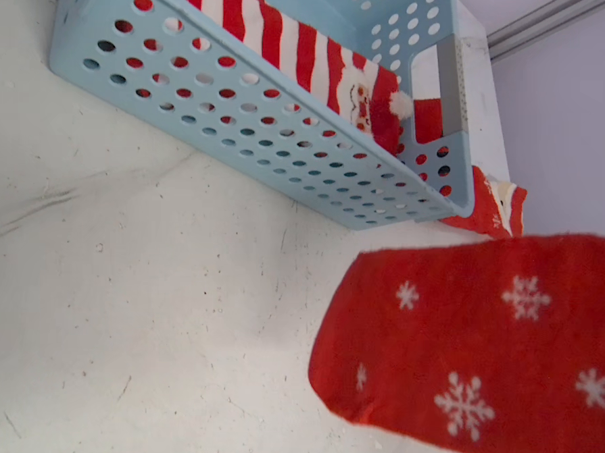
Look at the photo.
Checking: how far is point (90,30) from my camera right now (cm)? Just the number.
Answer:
18.8
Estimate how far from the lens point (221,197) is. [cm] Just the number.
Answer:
28.8
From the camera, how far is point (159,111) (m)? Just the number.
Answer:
0.242
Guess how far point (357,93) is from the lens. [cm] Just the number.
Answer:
36.2
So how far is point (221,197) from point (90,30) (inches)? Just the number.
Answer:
4.9
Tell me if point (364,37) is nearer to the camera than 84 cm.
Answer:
Yep.
